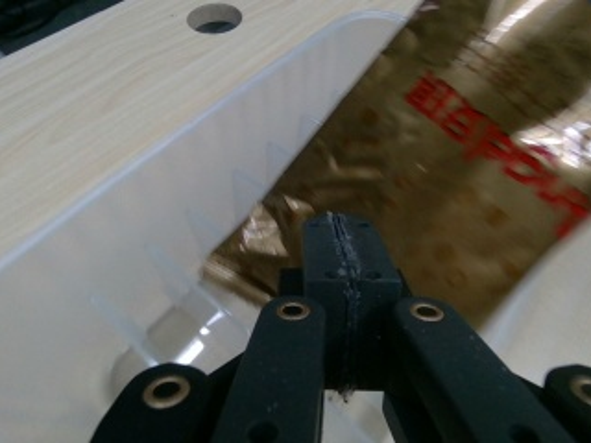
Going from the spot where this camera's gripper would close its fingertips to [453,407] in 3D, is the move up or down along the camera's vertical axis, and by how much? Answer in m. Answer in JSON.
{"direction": "down", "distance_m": 0.017}

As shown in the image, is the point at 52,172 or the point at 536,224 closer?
the point at 536,224

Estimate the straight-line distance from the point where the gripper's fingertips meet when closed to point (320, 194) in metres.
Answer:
0.035

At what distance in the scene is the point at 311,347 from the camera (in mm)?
62

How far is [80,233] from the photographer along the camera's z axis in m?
0.144

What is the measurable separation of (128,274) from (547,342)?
21.1 centimetres

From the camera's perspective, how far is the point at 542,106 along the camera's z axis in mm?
123

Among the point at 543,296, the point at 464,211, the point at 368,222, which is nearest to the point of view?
the point at 368,222

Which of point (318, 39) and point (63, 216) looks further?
point (318, 39)

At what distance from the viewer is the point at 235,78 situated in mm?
316

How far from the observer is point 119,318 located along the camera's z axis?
18.4 cm

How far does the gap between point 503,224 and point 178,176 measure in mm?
124

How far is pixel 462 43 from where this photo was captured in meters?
0.128

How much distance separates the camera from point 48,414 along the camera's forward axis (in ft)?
0.482

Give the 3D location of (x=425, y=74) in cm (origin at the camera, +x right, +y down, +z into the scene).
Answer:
(4.4, -4.9, 13.3)

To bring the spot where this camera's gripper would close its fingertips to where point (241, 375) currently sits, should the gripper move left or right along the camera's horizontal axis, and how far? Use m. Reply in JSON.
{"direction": "left", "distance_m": 0.018}

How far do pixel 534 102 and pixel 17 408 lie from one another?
0.190 metres

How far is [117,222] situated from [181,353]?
0.081 metres

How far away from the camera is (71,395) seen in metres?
0.171

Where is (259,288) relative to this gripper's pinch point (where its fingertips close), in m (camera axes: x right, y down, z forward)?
(-0.024, 0.017, 0.035)

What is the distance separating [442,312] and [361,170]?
0.263ft

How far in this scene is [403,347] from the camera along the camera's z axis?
68 millimetres

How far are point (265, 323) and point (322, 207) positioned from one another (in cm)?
7.9

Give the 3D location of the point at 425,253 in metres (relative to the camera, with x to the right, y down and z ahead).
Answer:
(0.044, 0.011, 0.136)

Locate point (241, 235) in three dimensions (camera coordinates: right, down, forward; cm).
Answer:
(-2.1, 0.5, 15.3)

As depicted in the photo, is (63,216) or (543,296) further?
(543,296)

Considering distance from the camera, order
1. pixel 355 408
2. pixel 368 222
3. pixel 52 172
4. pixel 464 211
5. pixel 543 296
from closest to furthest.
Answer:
pixel 368 222
pixel 464 211
pixel 355 408
pixel 543 296
pixel 52 172
